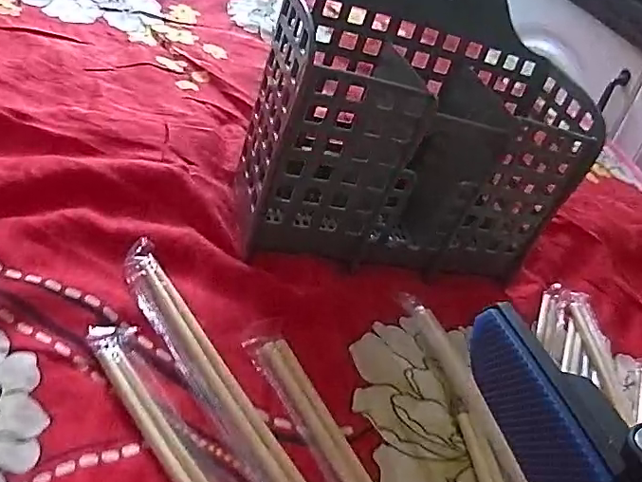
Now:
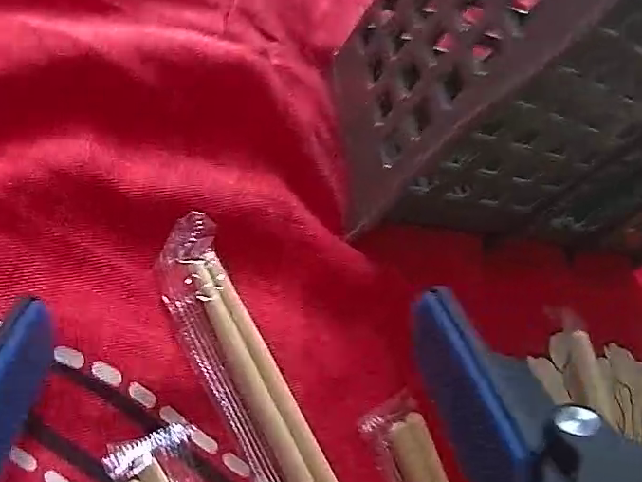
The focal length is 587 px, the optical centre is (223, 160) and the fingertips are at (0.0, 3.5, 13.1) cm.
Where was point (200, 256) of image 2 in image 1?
[145, 258]
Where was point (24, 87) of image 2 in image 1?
[52, 182]
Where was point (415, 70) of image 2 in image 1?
[259, 157]
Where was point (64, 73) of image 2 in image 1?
[72, 176]
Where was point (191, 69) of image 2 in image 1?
[142, 176]
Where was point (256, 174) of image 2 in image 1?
[180, 224]
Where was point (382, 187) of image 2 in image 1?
[250, 223]
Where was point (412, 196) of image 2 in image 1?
[267, 226]
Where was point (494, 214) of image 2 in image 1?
[336, 239]
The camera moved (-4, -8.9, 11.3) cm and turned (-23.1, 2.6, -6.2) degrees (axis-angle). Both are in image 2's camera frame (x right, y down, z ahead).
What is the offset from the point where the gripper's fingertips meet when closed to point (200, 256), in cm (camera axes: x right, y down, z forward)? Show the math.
Match in image 1: (145, 258)
Lens distortion: small
Without the rotation = (145, 258) rotated by (23.1, -2.6, 6.2) degrees = (119, 7)
Parallax in y = 7 - 256 = -249 px
Pixels from centre = 7 - 160 = -153 px
Depth = (focal length × move down - pixels from centre × move ahead) / parallax = (587 × (-8.9) - (-153) × 11.3) / (-249) = (-5224.3 - (-1728.9)) / (-249) = -3495.4 / (-249) = 14.0 cm
Right of the camera = (x - centre x) × depth / focal length = (200 - 223) × 14.0 / 587 = -0.5 cm
Down from the camera = (y - centre y) × depth / focal length = (256 - 160) × 14.0 / 587 = 2.3 cm
Offset = (right, down, depth) - fingertips = (-0.5, 2.3, 14.0) - (0.0, 3.5, 13.1) = (-0.5, -1.2, 0.9) cm
Would closing now pinch that exact spot? maybe
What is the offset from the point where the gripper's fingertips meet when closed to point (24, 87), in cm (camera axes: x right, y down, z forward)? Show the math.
Match in image 1: (52, 182)
Lens distortion: small
Without the rotation = (52, 182) rotated by (23.1, -2.6, 6.2) degrees = (20, -89)
Parallax in y = -89 - 87 = -176 px
Pixels from centre = -89 - 160 = -249 px
Depth = (focal length × move down - pixels from centre × move ahead) / parallax = (587 × (-8.9) - (-249) × 11.3) / (-176) = (-5224.3 - (-2813.7)) / (-176) = -2410.6 / (-176) = 13.7 cm
Right of the camera ≈ -4.9 cm
Down from the camera ≈ -1.8 cm
Offset = (right, down, depth) - fingertips = (-4.9, -1.8, 13.7) - (0.0, 3.5, 13.1) = (-4.9, -5.3, 0.6) cm
Would closing now pinch that exact spot? no
